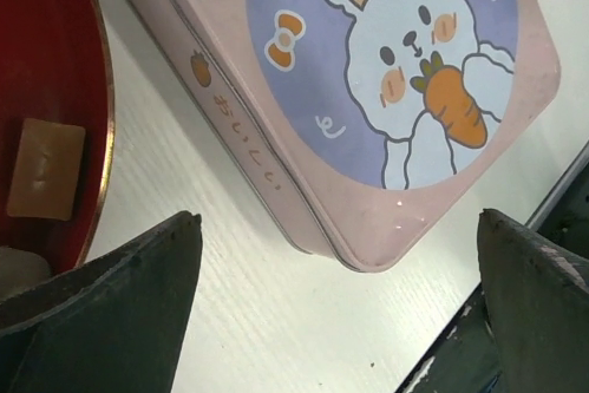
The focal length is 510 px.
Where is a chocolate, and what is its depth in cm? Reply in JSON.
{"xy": [50, 155], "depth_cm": 19.0}
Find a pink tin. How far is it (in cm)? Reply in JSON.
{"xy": [345, 25], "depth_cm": 22.5}
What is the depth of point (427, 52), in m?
0.252
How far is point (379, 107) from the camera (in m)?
0.235
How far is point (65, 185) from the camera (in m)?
0.192
